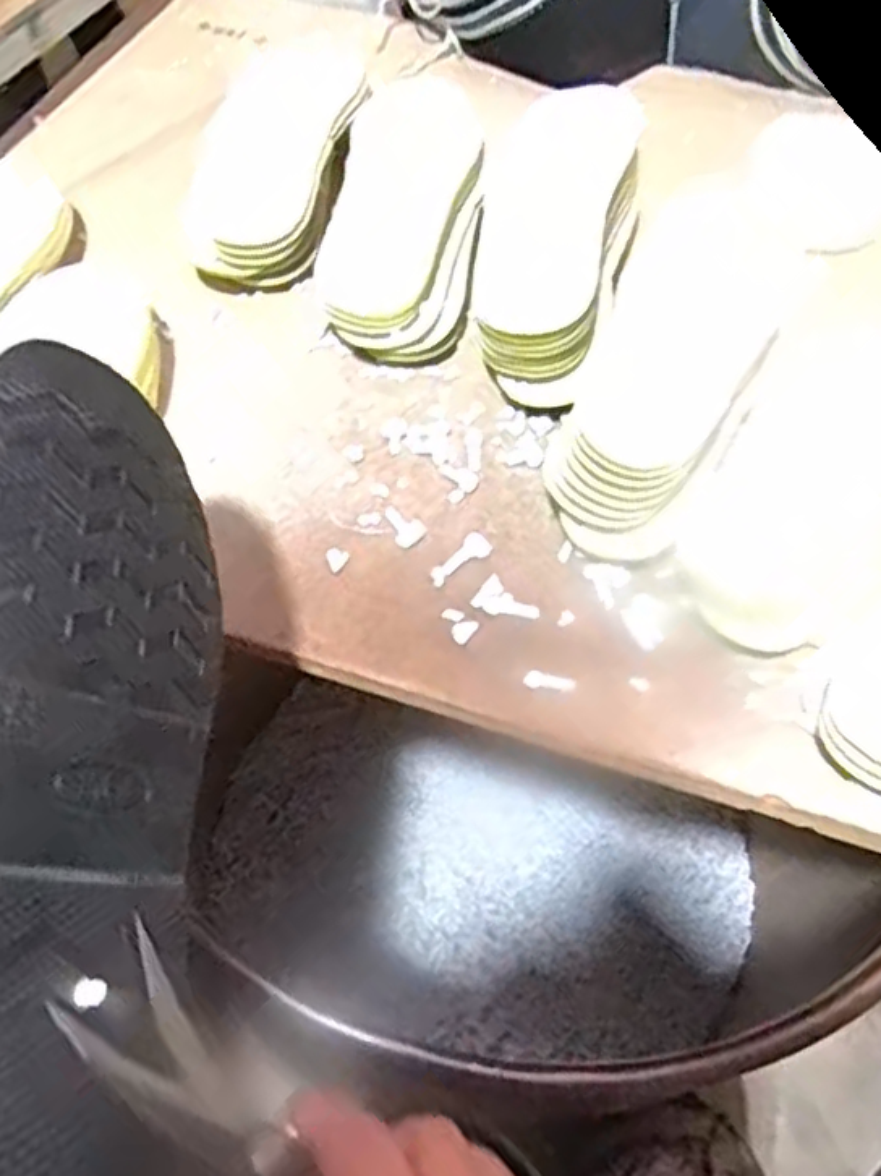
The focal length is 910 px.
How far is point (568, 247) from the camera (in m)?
0.52
